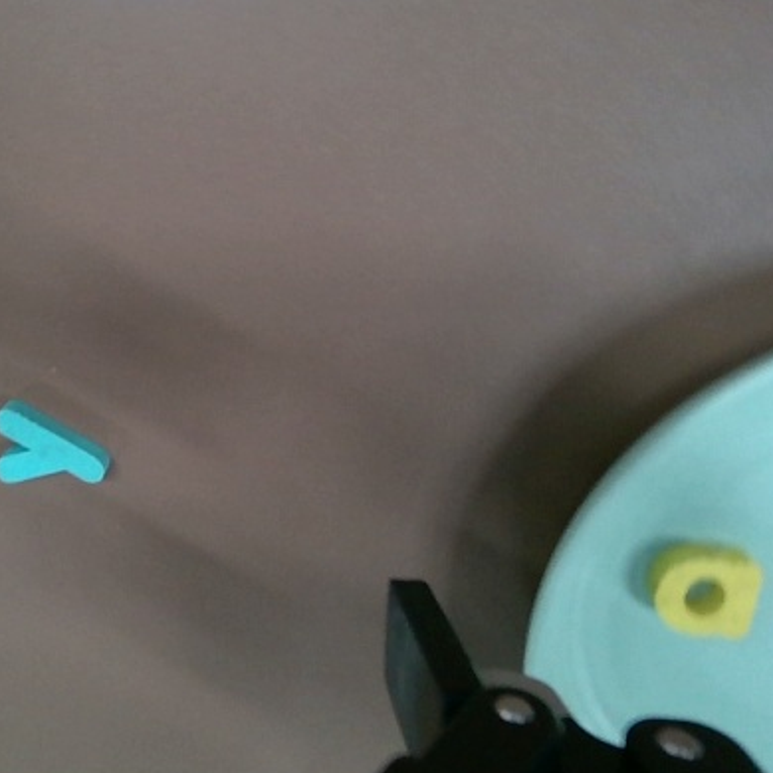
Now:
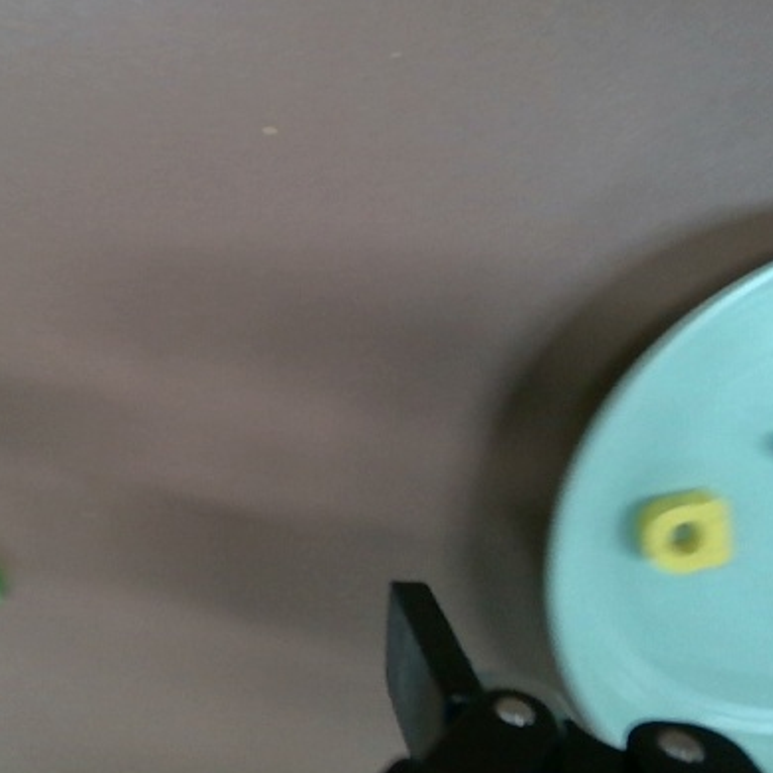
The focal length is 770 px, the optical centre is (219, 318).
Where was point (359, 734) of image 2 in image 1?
[272, 695]
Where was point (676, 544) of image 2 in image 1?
[693, 601]
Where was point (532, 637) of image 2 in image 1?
[492, 652]
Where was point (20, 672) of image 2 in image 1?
out of view
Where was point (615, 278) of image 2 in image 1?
[728, 282]
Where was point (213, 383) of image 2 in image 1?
[235, 262]
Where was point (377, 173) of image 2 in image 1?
[499, 74]
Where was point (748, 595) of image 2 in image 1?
[746, 683]
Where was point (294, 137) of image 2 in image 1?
[417, 1]
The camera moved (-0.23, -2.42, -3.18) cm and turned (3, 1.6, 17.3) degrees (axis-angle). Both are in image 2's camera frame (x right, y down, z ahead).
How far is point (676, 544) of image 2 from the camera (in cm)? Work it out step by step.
Match in image 1: (693, 601)
Lens distortion: small
With the camera's turn undone = (693, 601) rotated by (-3, -1.6, -17.3) degrees = (739, 490)
Shift in x = 739 - 676 = 63 px
Pixels from centre = 739 - 219 = 520 px
Depth = (focal length * move right - pixels from centre * move ahead) / shift = (770 * (-0.23) - 520 * (-3.18)) / 63 = (-177.1 - (-1653.6)) / 63 = 1476.5 / 63 = 23.4 cm
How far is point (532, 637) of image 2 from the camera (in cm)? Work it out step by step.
Match in image 1: (492, 652)
Lens distortion: small
With the camera's turn undone = (492, 652) rotated by (-3, -1.6, -17.3) degrees = (567, 601)
Shift in y = 601 - 637 = -36 px
Pixels from centre = 601 - 318 = 283 px
Depth = (focal length * move down - pixels from centre * move ahead) / shift = (770 * (-2.42) - 283 * (-3.18)) / (-36) = (-1863.4 - (-899.94)) / (-36) = -963.46 / (-36) = 26.8 cm
